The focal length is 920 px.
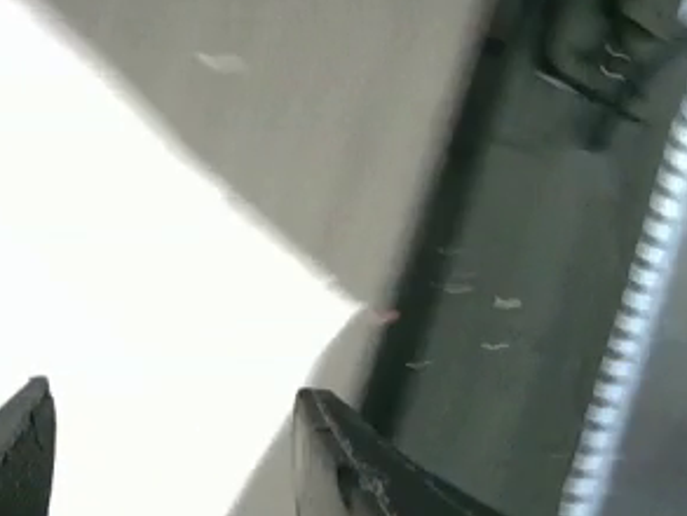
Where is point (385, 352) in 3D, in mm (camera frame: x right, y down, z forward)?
(15, 36, 354)

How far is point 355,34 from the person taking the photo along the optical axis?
33.1cm

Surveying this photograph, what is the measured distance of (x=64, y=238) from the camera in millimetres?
273

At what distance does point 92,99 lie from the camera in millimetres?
275

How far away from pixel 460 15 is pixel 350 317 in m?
0.121

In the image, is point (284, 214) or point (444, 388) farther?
point (444, 388)

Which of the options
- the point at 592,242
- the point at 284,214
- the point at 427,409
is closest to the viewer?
the point at 284,214

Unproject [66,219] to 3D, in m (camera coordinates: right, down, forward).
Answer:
(-0.084, -0.012, 0.273)

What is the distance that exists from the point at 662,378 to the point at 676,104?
125mm

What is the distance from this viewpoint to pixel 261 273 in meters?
0.318

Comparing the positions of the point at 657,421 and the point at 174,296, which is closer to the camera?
the point at 174,296

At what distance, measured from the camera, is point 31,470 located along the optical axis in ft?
0.374

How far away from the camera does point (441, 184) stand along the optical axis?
0.362m

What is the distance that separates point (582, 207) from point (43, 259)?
235 millimetres

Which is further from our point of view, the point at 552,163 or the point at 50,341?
the point at 552,163

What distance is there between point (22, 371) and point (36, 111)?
7.9 centimetres

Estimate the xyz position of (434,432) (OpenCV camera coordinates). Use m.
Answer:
(0.035, 0.069, 0.372)

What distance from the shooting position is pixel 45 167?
0.268 m

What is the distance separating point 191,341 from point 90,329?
3.6cm

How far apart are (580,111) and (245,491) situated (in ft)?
0.685

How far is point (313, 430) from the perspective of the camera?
0.401 feet

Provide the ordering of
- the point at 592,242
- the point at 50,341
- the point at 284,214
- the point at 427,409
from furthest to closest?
1. the point at 592,242
2. the point at 427,409
3. the point at 284,214
4. the point at 50,341

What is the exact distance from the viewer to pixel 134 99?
283 millimetres
